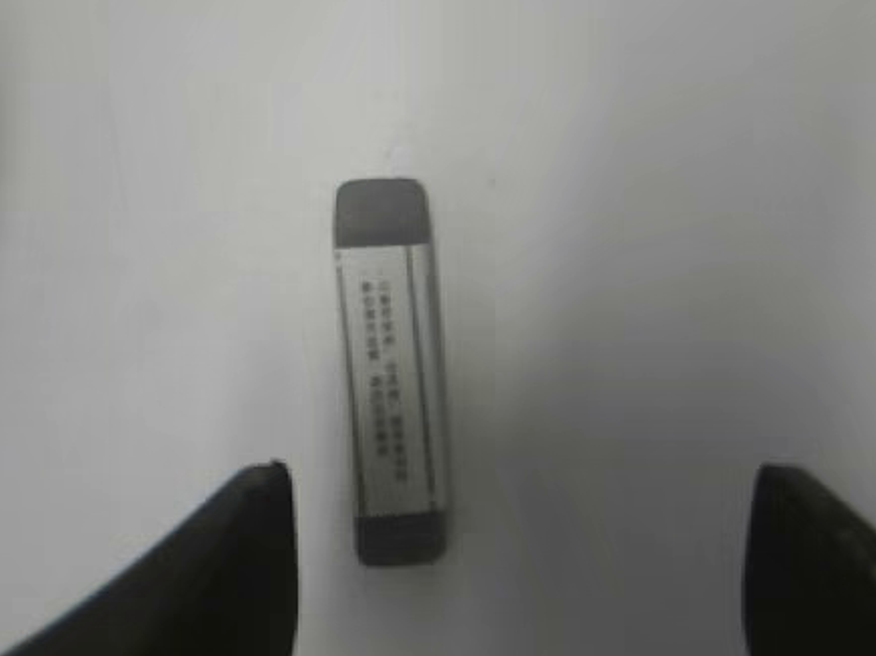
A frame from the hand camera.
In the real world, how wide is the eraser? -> 17 mm
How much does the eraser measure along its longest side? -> 68 mm
